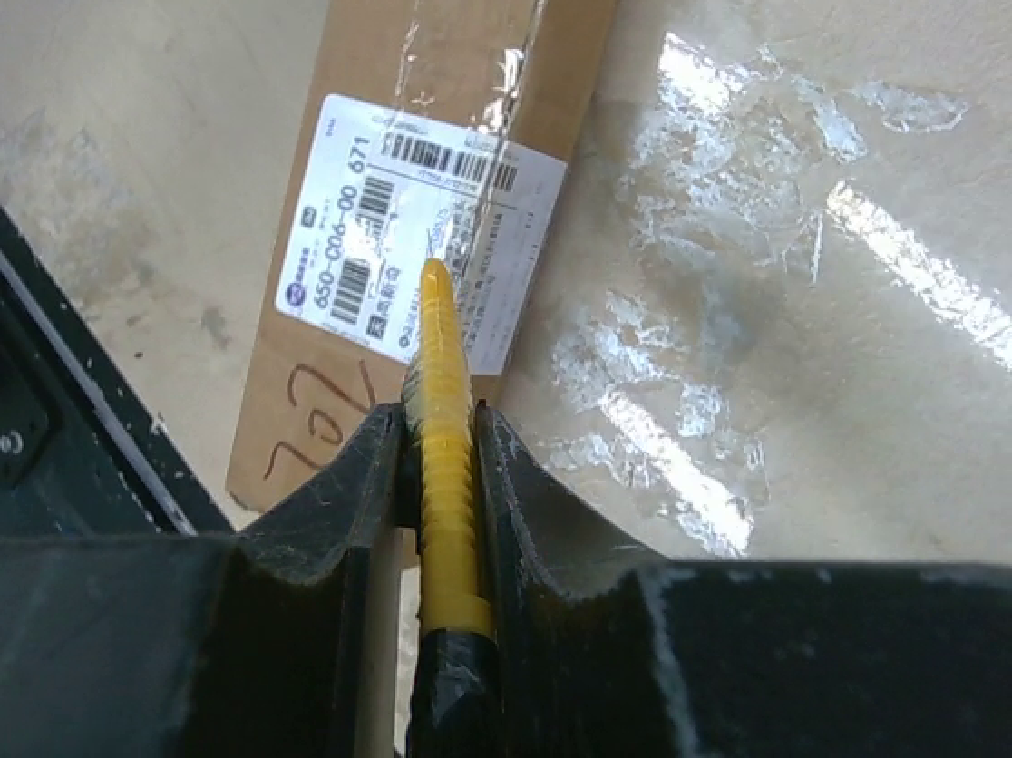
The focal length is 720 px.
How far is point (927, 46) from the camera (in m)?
0.22
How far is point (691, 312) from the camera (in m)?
0.26
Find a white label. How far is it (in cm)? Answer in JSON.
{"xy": [401, 187], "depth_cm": 22.4}
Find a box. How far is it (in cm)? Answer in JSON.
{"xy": [470, 19], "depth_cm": 20.9}
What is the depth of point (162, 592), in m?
0.03
